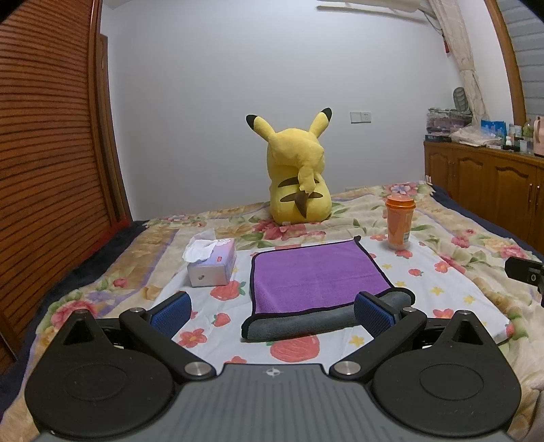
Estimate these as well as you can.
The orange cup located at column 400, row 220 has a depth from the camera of 582 millimeters.
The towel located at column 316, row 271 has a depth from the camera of 563 millimeters.
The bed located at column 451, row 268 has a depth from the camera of 480 millimeters.
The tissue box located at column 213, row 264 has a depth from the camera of 542 millimeters.
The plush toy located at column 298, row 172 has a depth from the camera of 873 millimeters.
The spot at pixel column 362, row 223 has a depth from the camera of 858 millimeters.
